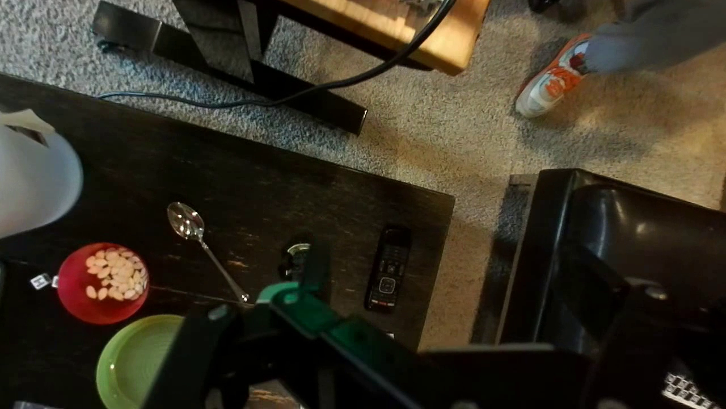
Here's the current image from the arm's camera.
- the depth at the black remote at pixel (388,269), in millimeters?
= 715
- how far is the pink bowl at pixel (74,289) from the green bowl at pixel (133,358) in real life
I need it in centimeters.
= 13.9
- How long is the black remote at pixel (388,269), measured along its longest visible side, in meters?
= 0.154
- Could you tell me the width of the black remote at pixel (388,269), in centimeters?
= 5.2
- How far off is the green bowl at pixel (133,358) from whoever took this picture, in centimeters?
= 66.0
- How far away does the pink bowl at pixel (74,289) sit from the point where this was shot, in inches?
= 24.6
